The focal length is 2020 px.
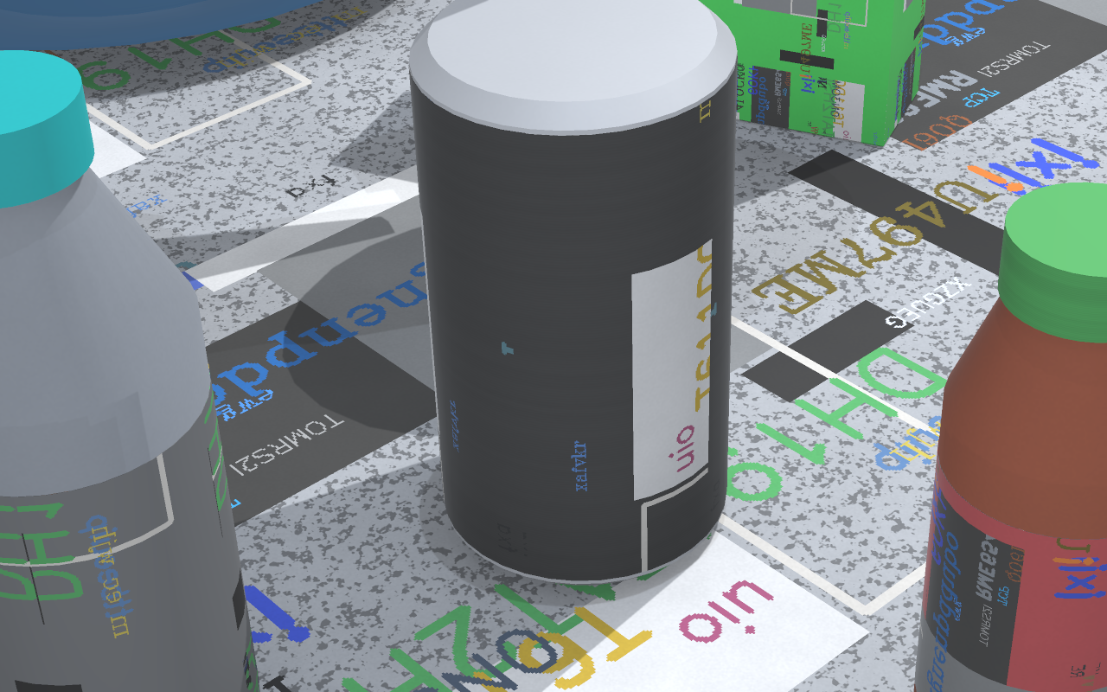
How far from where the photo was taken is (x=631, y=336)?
41.0 cm

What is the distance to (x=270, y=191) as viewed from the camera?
0.60 metres

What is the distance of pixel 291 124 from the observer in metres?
0.63

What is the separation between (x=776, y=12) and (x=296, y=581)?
240 millimetres

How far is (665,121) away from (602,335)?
4.8 cm

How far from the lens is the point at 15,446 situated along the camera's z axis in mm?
334

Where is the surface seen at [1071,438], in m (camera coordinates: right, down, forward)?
(0.087, 0.016, 0.341)

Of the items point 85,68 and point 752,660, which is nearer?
point 752,660

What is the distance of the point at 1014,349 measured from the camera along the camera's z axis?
34.4cm

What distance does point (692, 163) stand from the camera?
395 millimetres

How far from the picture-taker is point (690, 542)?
17.79 inches

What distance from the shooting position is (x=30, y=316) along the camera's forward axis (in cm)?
32.9

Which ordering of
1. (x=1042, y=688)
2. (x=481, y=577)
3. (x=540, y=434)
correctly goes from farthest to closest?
(x=481, y=577) > (x=540, y=434) > (x=1042, y=688)

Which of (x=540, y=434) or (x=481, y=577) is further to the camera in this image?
(x=481, y=577)

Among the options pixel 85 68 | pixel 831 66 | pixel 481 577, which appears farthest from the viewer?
pixel 85 68

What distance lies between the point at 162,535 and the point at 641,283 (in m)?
0.11

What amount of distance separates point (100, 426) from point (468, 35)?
11.8cm

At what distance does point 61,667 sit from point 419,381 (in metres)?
0.17

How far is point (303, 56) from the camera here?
0.67m

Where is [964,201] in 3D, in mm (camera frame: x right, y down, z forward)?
(118, -42, 580)

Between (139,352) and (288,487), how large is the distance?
14.8cm

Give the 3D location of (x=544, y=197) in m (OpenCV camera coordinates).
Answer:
(-0.002, -0.029, 0.389)

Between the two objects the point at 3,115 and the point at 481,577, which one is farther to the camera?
the point at 481,577
